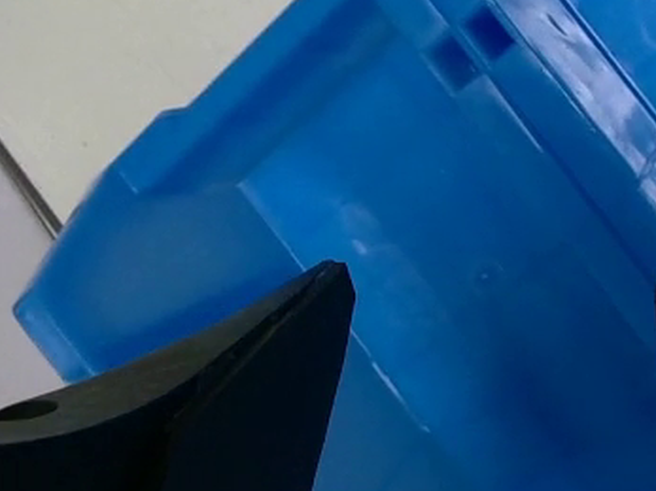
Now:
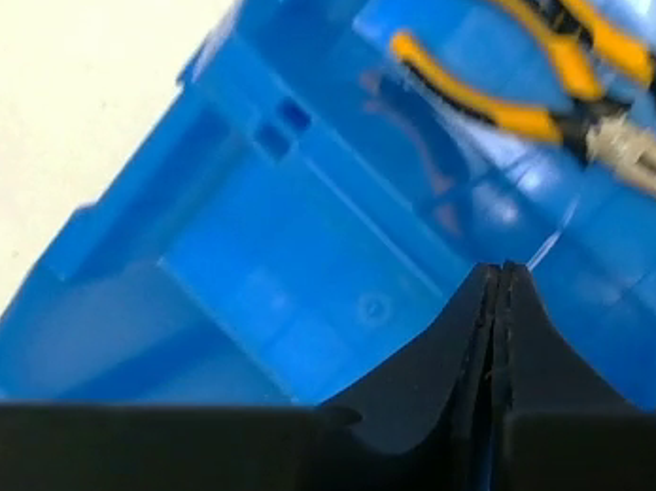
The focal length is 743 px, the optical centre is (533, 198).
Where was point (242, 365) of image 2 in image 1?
hidden
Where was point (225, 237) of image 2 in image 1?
[322, 165]
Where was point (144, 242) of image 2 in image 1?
[231, 158]
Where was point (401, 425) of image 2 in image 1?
on the gripper
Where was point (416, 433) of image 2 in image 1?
on the gripper
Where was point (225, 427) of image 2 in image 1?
on the gripper
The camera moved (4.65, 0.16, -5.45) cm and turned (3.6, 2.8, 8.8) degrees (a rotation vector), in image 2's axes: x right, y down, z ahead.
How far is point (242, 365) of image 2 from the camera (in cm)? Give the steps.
In image 1: hidden, so can't triangulate
Depth by eye ≈ 34.7 cm
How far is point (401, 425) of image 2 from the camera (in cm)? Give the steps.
In image 1: it moves with the camera, so can't triangulate
Depth by eye ≈ 7.1 cm
